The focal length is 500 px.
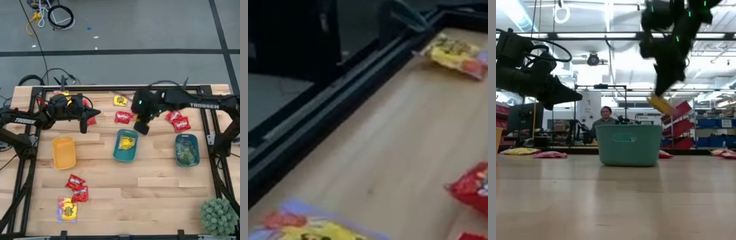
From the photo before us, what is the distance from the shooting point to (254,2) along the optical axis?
246.9 centimetres

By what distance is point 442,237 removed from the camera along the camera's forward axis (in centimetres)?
31.1

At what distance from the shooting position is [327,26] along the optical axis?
2443mm

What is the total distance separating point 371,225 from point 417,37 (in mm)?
300

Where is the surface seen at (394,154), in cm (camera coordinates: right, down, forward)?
(2.2, 2.7, 39.9)

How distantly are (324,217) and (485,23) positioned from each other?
387mm

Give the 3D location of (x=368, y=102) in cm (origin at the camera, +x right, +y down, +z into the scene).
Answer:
(0.3, -1.6, 47.8)

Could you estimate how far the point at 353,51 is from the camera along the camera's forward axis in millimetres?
2609

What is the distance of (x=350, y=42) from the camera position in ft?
8.846

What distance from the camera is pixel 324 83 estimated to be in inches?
98.14

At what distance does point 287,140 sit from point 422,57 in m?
0.223

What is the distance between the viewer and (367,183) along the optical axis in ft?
1.210

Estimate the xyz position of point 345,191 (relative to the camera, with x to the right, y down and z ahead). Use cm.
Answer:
(-1.4, 5.0, 36.2)

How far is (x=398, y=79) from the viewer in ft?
1.704

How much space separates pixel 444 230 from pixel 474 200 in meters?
0.027

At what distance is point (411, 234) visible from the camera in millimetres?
316
